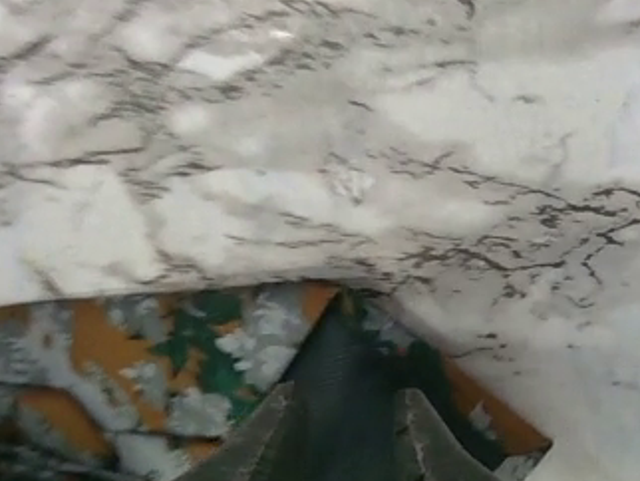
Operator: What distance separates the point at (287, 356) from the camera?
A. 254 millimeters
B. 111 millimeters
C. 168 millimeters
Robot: C.
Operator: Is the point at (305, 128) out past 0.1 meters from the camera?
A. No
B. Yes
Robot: B.
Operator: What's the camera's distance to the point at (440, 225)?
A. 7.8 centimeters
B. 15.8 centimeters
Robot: B.
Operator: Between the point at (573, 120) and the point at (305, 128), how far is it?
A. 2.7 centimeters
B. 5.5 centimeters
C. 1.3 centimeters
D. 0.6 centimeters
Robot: B.
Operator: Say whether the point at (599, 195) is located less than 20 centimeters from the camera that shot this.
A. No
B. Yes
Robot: B.
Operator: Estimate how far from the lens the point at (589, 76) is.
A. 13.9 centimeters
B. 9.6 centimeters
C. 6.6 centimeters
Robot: A.
